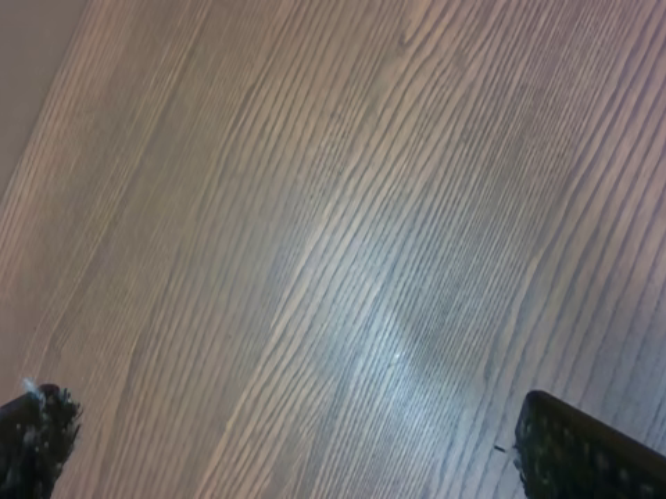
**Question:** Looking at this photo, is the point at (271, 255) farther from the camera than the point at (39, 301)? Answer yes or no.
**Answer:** no

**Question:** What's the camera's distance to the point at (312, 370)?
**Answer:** roughly 0.378 m

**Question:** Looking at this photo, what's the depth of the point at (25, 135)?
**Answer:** roughly 0.503 m

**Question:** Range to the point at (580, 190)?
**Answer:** roughly 0.343 m

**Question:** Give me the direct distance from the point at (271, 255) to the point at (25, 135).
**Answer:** roughly 0.353 m

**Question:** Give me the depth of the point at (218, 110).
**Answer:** roughly 0.438 m

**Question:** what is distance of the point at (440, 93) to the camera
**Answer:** roughly 0.381 m

